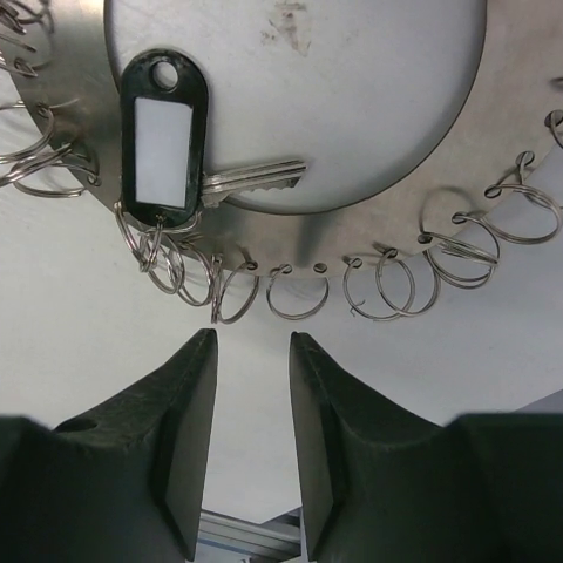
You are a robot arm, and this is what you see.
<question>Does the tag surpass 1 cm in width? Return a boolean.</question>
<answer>true</answer>
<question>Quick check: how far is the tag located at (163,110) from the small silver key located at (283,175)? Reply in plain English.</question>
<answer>The distance is about 3.6 cm.</answer>
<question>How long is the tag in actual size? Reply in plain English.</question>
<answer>Around 4.9 cm, longest side.</answer>
